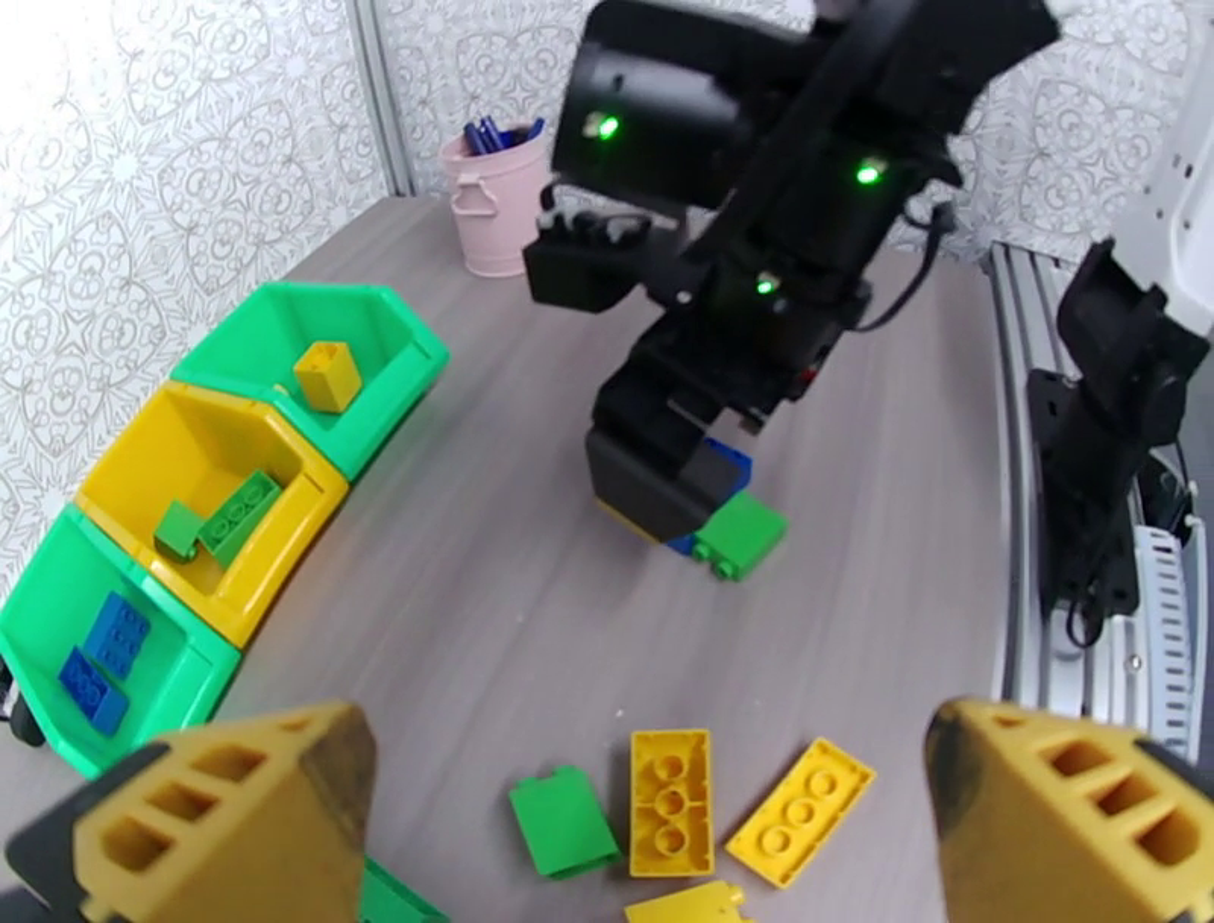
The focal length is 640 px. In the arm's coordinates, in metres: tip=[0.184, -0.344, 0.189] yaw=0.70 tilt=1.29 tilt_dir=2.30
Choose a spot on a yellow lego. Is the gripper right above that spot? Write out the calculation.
Yellow lego: pixel (327, 375)
Going straight down, the gripper lands at: (674, 869)
Gap right in the picture: about -0.225 m
Gap up in the picture: about 0.287 m
Picture right, in the arm's axes = (cos(yaw), sin(yaw)) = (cos(0.70), sin(0.70)) = (0.765, 0.644)
Picture up, in the arm's axes = (-sin(yaw), cos(yaw)) = (-0.644, 0.765)
Move = gap right * picture right + gap up * picture up = -0.225 * (0.765, 0.644) + 0.287 * (-0.644, 0.765) = (-0.357, 0.075) m
Target = tip + move = (0.184, -0.344) + (-0.357, 0.075) = (-0.173, -0.269) m
Distance to move = sqrt((-0.357)^2 + 0.075^2) = 0.365 m
Lined up (within 0.02 m)? 0.365 >= 0.02, so no
